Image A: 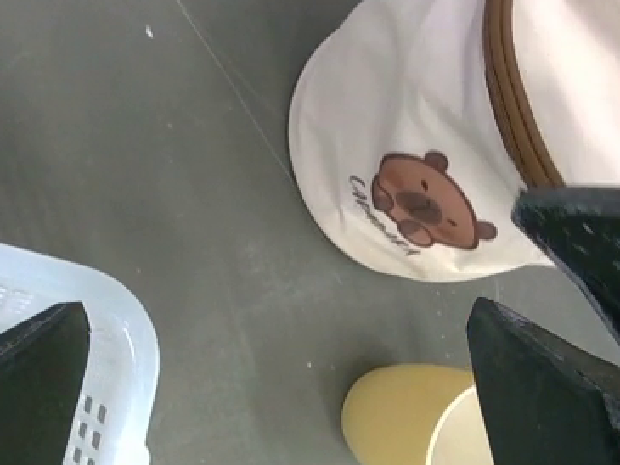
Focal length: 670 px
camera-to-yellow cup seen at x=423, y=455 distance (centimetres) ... 31.5
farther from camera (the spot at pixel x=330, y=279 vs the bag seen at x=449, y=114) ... spot at pixel x=330, y=279
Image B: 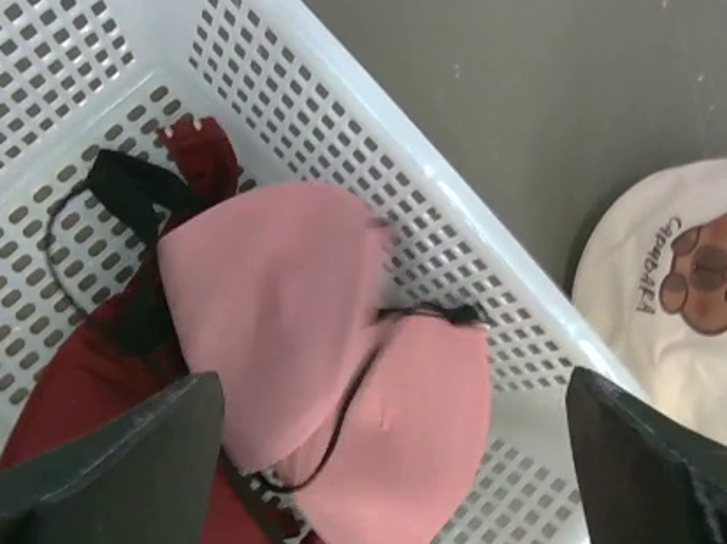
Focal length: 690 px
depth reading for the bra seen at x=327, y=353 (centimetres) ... 31.2
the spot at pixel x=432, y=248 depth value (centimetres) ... 32.6
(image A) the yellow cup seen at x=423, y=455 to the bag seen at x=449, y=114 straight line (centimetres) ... 15.9
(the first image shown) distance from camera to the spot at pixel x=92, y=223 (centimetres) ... 34.1
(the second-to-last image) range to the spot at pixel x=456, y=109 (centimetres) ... 26.4
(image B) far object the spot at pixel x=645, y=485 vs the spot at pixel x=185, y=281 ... spot at pixel x=185, y=281
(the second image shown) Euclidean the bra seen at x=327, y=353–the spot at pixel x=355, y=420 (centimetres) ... 3.5
